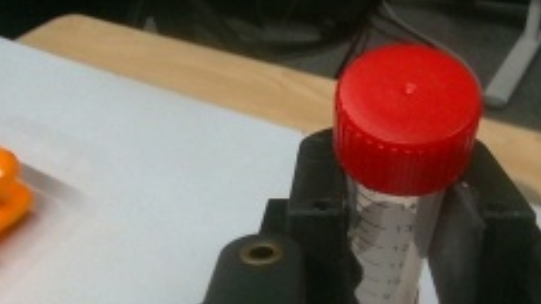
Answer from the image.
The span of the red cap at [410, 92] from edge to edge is 0.8 inches.
